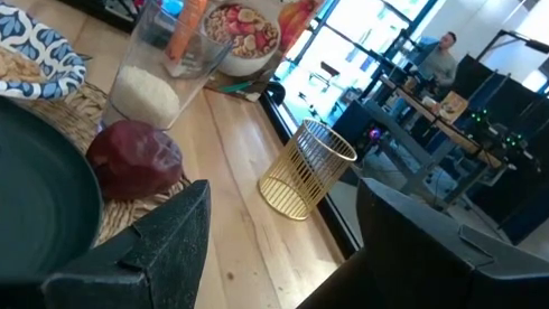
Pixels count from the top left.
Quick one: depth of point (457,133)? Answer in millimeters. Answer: 3002
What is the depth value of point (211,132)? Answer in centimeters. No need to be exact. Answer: 51
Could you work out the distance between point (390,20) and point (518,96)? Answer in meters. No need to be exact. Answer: 1.68
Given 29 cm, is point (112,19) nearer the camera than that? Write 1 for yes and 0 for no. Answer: 0
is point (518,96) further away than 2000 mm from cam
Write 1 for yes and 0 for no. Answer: 1
